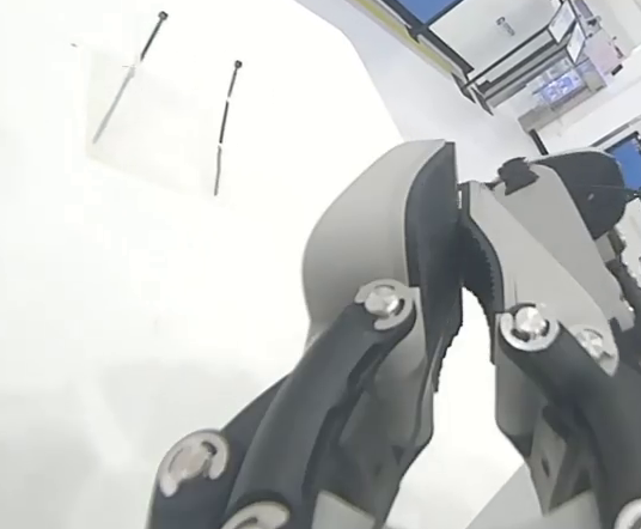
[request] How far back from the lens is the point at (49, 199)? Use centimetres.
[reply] The camera is 29.9 centimetres from the point at (49, 199).
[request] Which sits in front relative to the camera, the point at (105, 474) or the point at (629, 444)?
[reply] The point at (629, 444) is closer.
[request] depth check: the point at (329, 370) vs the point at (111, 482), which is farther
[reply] It would be the point at (111, 482).
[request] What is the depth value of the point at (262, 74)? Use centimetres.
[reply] 50.9 centimetres.
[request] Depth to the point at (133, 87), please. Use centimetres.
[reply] The camera is 37.8 centimetres from the point at (133, 87).
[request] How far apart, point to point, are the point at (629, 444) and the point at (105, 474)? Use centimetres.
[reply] Close to 23.4 centimetres.
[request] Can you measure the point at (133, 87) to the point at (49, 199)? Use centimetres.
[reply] It comes to 11.4 centimetres.
